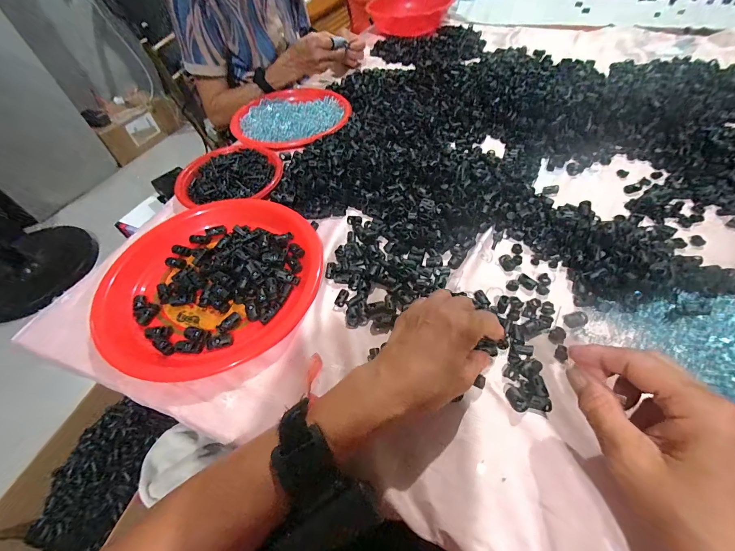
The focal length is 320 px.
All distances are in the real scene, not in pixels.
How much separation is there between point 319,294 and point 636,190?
46.1cm

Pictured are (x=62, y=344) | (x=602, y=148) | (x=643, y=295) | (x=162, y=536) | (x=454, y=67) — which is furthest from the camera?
(x=454, y=67)

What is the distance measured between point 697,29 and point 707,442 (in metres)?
1.043

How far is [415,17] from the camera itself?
86.2 cm

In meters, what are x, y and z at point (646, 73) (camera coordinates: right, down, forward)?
(0.537, -0.390, 0.616)

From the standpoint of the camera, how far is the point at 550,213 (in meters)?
0.415

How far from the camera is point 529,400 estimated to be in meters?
0.283

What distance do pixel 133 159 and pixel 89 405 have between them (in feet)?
3.980

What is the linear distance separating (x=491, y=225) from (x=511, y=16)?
0.835m

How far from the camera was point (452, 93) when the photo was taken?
0.577 meters

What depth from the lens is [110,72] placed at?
139.6cm

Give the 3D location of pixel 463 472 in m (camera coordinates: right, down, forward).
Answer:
(0.079, 0.162, 0.263)

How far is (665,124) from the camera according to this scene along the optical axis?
19.56 inches

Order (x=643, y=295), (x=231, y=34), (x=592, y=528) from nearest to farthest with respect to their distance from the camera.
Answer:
(x=592, y=528), (x=643, y=295), (x=231, y=34)

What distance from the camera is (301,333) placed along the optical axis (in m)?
0.348

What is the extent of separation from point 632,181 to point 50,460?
109.3 centimetres

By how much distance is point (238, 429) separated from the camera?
0.299m

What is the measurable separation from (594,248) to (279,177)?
1.435 feet

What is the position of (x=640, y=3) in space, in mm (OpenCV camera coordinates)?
(740, -740, 869)

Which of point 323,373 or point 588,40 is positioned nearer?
point 323,373

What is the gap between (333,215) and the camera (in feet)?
1.504

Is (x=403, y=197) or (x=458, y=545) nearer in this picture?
(x=458, y=545)

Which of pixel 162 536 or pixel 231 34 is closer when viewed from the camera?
pixel 162 536
